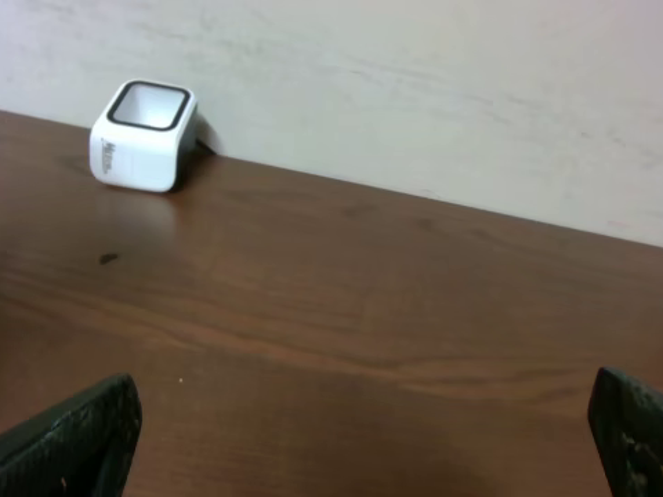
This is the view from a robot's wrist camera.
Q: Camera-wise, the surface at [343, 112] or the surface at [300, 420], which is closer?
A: surface at [300, 420]
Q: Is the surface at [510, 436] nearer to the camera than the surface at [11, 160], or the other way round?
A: surface at [510, 436]
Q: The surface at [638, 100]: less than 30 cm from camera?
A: No
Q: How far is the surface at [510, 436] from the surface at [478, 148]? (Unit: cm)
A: 38.7
